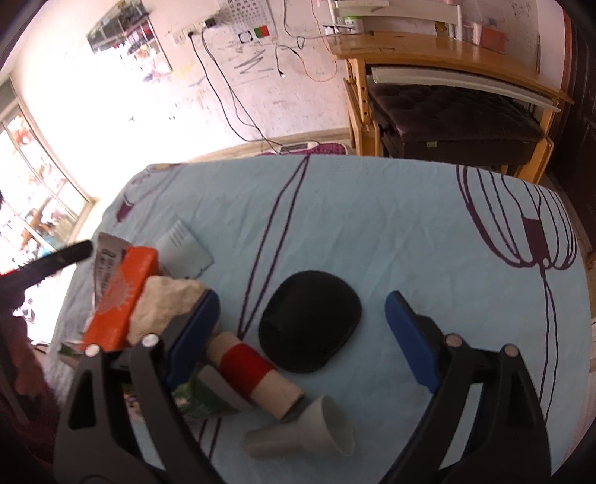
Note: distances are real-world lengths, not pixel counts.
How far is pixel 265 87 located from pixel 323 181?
1.329m

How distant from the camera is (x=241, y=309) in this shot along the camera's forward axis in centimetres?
13.6

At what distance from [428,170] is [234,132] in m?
1.555

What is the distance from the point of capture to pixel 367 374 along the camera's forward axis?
0.100 m

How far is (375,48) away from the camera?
50.6 centimetres

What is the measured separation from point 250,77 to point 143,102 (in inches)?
34.88

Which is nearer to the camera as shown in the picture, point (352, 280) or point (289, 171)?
point (352, 280)

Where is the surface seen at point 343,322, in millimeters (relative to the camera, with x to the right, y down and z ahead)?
(22, 47, 115)

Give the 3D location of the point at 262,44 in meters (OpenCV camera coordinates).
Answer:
(-0.218, -1.067, 0.939)

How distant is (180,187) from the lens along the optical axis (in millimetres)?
226

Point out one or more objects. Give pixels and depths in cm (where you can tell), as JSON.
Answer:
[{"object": "green wrapper", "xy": [203, 398], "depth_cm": 7.8}, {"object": "tipped paper cup", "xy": [317, 432]}, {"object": "red band", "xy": [253, 369]}, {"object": "wooden desk", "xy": [428, 52]}, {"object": "dark padded bench", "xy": [447, 115], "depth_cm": 65.6}]

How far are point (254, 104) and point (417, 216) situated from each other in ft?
4.718

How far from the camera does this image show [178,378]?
0.060 meters

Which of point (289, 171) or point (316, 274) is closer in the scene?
point (316, 274)

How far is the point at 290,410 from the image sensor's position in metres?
0.086

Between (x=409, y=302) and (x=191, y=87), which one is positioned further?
(x=191, y=87)

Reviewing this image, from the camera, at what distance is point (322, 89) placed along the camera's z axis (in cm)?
116.2

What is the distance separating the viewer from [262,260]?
0.501 ft
